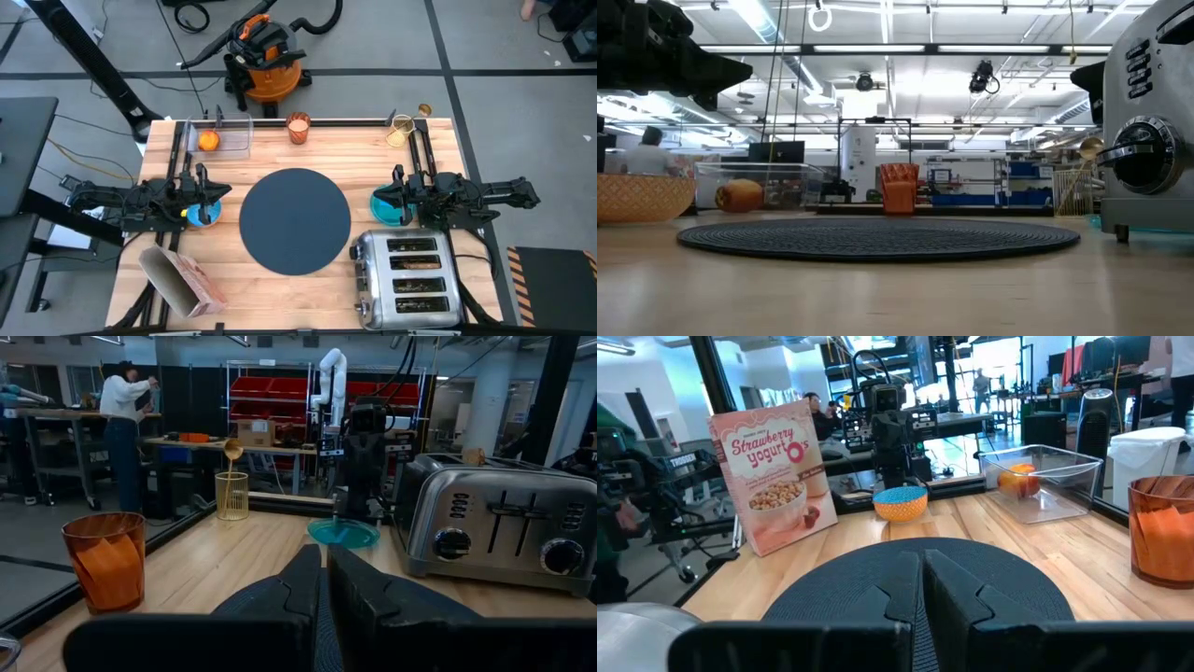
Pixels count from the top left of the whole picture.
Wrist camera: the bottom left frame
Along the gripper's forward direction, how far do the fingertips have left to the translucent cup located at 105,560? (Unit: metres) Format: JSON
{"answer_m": 0.212}
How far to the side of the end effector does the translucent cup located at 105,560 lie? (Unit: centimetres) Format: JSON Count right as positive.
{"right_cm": -23.9}
